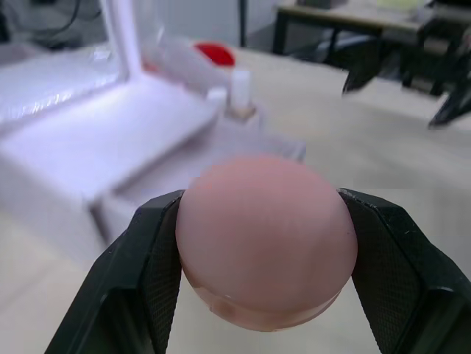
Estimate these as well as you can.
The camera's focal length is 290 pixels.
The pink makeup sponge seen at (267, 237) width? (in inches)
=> 2.0
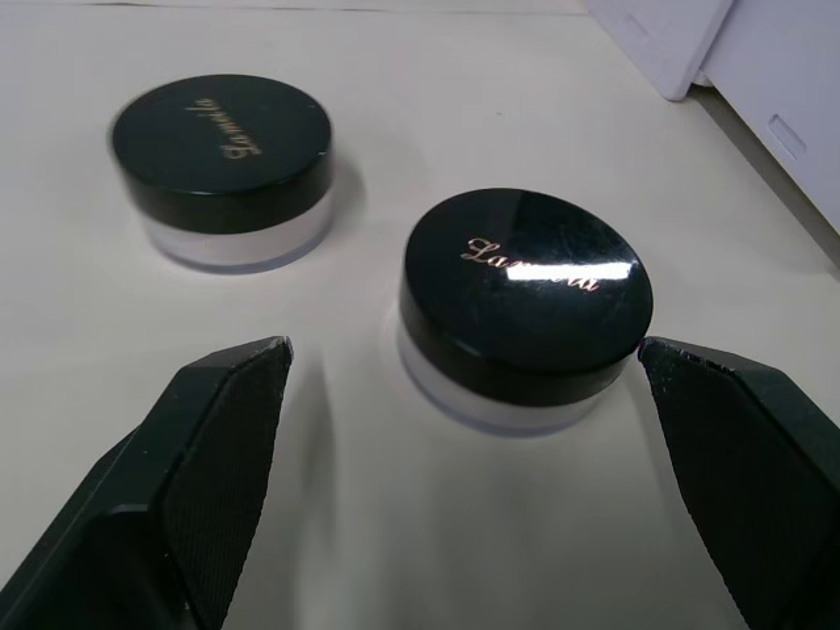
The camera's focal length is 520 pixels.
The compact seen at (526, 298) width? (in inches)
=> 1.8
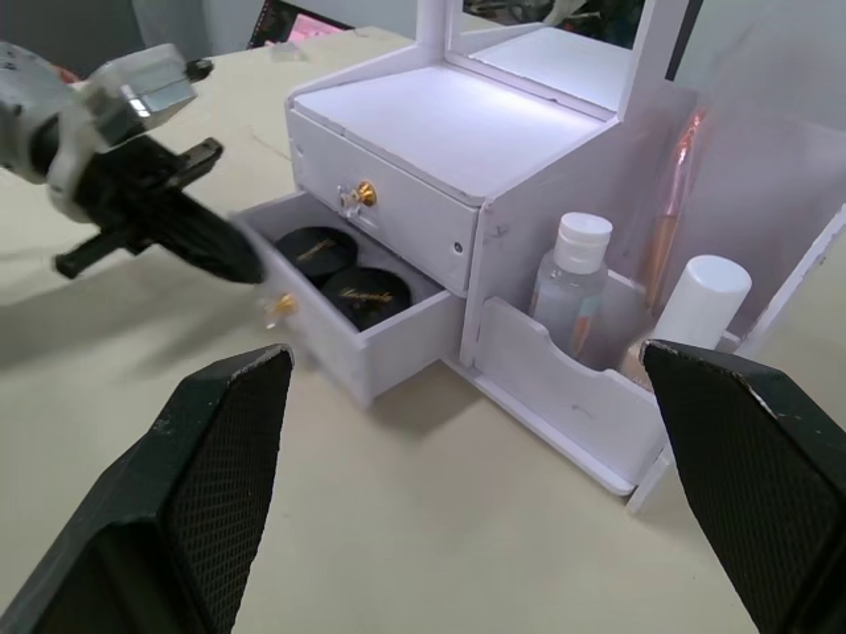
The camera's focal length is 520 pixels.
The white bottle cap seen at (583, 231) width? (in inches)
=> 0.8
